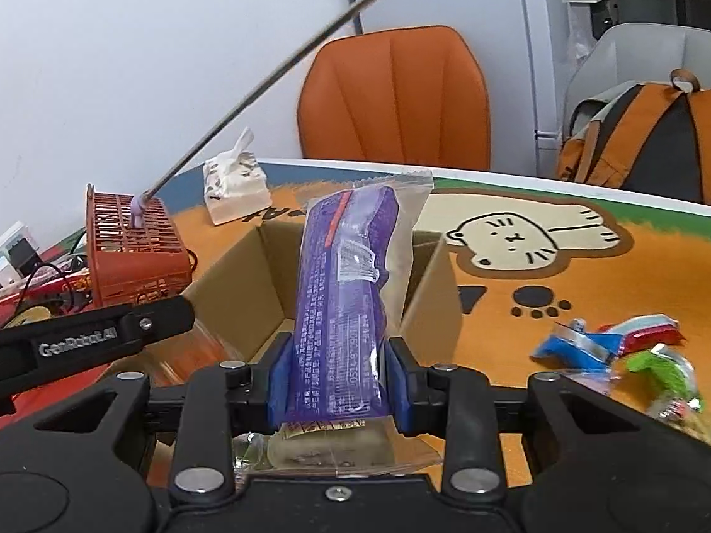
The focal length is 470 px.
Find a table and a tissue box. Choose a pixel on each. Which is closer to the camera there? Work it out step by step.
Table: at (658, 270), depth ≈ 36.6 cm
Tissue box: at (234, 184), depth ≈ 62.8 cm
Comparison: 36.6 < 62.8
Answer: table
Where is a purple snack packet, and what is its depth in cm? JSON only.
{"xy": [347, 296], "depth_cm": 13.8}
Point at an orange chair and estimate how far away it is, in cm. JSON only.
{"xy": [394, 99], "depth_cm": 116.2}
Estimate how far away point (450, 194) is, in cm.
58.3
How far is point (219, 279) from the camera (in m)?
0.335
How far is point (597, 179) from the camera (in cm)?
71.8
